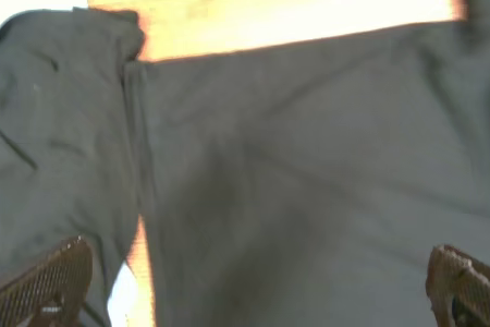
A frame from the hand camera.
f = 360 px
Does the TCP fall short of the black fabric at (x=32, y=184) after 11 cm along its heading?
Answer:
yep
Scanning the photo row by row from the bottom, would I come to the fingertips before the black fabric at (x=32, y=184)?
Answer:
yep
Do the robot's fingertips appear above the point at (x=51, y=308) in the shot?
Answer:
yep
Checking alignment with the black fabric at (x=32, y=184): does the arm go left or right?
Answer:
left
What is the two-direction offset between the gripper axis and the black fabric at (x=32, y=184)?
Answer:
left by 24.5 cm, down by 14.3 cm
